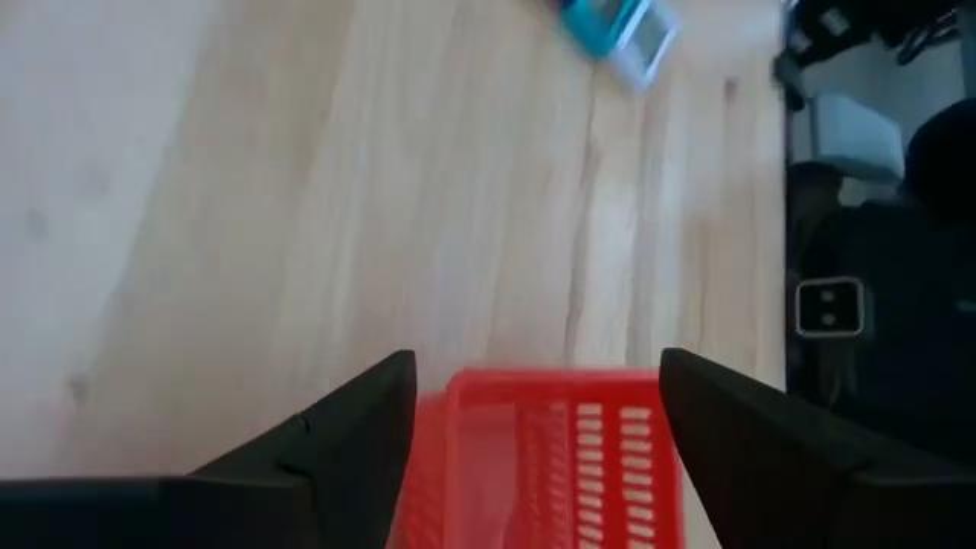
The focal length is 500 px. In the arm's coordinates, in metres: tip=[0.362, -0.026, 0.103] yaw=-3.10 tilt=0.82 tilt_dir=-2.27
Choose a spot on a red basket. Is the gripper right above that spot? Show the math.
Red basket: pixel (543, 465)
Going straight down, the gripper lands at: (359, 376)
Error right in the picture ≈ 0.088 m
Error up in the picture ≈ -0.040 m
Picture right, in the arm's axes = (cos(yaw), sin(yaw)) = (cos(-3.10), sin(-3.10)) = (-0.999, -0.042)
Picture up, in the arm's axes = (-sin(yaw), cos(yaw)) = (0.042, -0.999)
Move = error right · picture right + error up · picture up = 0.088 · (-0.999, -0.042) + (-0.040) · (0.042, -0.999) = (-0.090, 0.036) m
New position = tip + move = (0.362, -0.026) + (-0.090, 0.036) = (0.272, 0.010) m
Distance to move = √((-0.090)² + 0.036²) = 0.097 m
Lined up (within 0.02 m)? 0.097 ≥ 0.02, so no
